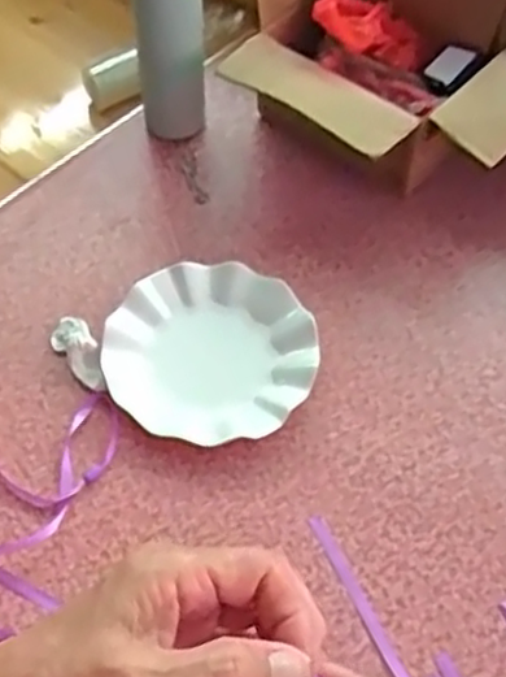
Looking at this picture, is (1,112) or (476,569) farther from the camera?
(1,112)

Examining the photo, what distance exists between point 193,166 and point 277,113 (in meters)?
0.11

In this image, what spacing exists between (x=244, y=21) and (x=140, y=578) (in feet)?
2.79

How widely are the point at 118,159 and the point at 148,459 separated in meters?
0.35

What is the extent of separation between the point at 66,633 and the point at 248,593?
0.07m

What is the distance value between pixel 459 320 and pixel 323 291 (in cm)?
12.7

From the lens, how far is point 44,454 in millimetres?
701

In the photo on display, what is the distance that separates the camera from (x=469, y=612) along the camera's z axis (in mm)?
635

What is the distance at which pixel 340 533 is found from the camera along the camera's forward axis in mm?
668

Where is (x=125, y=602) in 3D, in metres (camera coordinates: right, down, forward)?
(-0.044, 0.092, 0.290)

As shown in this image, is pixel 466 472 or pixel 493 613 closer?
pixel 493 613

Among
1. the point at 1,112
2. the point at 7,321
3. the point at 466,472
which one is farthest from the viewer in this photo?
the point at 1,112

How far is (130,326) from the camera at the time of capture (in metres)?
0.75

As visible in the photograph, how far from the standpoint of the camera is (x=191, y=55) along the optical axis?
81.4cm

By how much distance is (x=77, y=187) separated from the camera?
86.6cm

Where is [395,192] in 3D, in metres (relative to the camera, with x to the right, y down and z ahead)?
(0.141, -0.144, 0.857)

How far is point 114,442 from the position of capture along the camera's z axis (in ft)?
2.31

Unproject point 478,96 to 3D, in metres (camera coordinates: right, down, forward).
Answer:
(0.204, -0.219, 0.789)

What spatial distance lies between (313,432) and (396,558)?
0.12 meters

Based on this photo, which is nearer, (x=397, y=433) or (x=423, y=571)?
(x=423, y=571)

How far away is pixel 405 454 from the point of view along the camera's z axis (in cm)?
70.8

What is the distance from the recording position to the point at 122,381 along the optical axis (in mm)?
722

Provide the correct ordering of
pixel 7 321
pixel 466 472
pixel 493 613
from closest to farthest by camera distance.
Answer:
pixel 493 613, pixel 466 472, pixel 7 321
